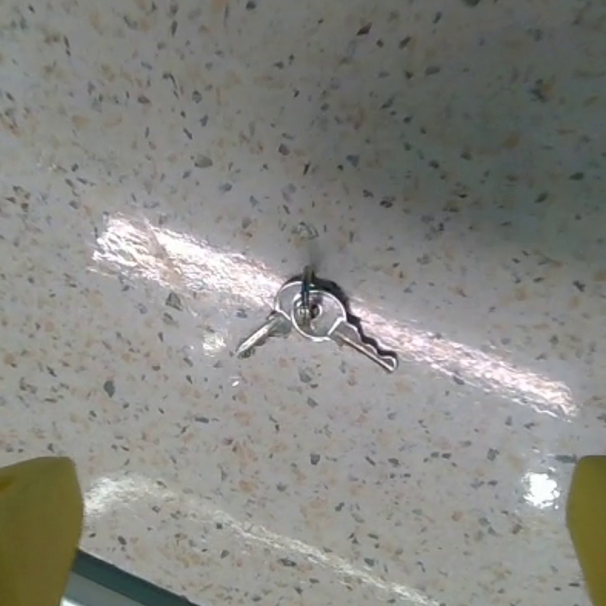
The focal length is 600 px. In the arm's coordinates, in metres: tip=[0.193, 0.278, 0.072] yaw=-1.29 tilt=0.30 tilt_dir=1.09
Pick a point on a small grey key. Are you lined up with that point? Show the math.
Small grey key: pixel (331, 322)
Going straight down, the gripper lands at: (374, 344)
Error right in the image: about -0.010 m
Error up in the image: about 0.005 m
Image right, in the arm's axes = (cos(yaw), sin(yaw)) = (cos(-1.29), sin(-1.29)) = (0.277, -0.961)
Image up, in the arm's axes = (-sin(yaw), cos(yaw)) = (0.961, 0.277)
Move = error right * image right + error up * image up = -0.010 * (0.277, -0.961) + 0.005 * (0.961, 0.277) = (0.002, 0.011) m
New position = tip + move = (0.193, 0.278) + (0.002, 0.011) = (0.195, 0.289) m
Distance to move = sqrt(0.002^2 + 0.011^2) = 0.011 m
Lined up (within 0.02 m)? 0.011 < 0.02, so yes
